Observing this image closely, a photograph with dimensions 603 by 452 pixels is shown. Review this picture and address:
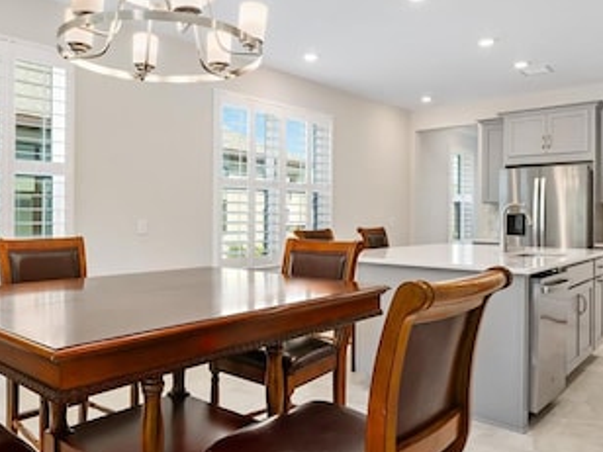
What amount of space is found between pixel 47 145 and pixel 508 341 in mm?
3224

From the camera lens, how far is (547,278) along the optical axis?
322cm

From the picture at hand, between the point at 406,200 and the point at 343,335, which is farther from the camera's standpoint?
the point at 406,200

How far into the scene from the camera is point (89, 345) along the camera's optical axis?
1097 mm

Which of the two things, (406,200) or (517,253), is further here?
(406,200)

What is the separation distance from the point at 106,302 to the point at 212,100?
353 centimetres

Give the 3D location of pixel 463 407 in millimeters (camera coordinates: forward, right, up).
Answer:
(1393, 401, -460)

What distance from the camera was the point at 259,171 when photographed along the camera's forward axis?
216 inches

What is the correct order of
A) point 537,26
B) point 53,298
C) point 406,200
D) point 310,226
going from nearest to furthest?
point 53,298 < point 537,26 < point 310,226 < point 406,200

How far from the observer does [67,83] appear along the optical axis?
12.3 ft

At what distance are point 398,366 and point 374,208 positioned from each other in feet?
20.1

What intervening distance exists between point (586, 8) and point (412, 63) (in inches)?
66.6

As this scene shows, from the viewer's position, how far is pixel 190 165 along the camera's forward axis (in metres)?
4.68

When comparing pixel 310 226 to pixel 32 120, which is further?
pixel 310 226

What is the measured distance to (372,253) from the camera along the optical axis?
3.84m

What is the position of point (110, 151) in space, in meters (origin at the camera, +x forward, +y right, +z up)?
(4.04, -1.49, 0.58)

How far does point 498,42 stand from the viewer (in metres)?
4.87

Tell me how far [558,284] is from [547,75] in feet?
11.2

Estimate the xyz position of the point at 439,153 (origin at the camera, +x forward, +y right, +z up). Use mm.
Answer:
(7992, 1972, 1056)

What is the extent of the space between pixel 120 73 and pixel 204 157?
7.96ft

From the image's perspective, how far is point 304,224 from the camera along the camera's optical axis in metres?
6.09

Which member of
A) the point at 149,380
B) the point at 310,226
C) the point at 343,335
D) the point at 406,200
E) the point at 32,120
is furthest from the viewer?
the point at 406,200

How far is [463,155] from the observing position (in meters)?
8.29
